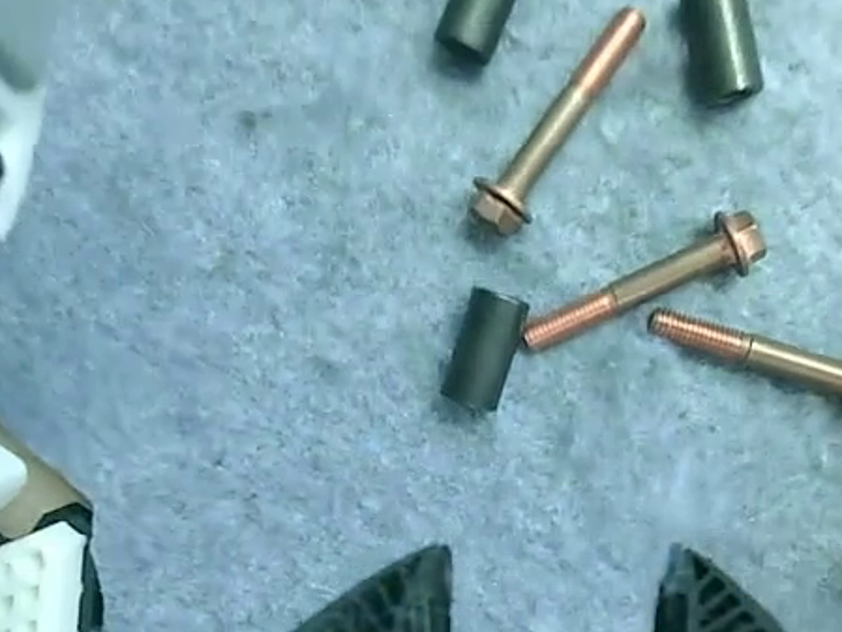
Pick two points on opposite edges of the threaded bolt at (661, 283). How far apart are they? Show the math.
True size ≈ 6.6 cm
Edge pixels: (555, 344), (757, 229)
Size in the image = sqrt((757 - 555)^2 + (344 - 229)^2) = 232 px
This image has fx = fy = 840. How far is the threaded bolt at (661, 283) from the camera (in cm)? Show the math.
Distance = focal length * true size / size in the image = 840 * 6.6 / 232 = 23.9 cm
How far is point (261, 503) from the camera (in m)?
0.267
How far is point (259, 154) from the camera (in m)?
0.255
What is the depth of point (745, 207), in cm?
25.4
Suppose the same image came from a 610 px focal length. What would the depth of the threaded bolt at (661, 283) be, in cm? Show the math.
Distance = focal length * true size / size in the image = 610 * 6.6 / 232 = 17.4 cm
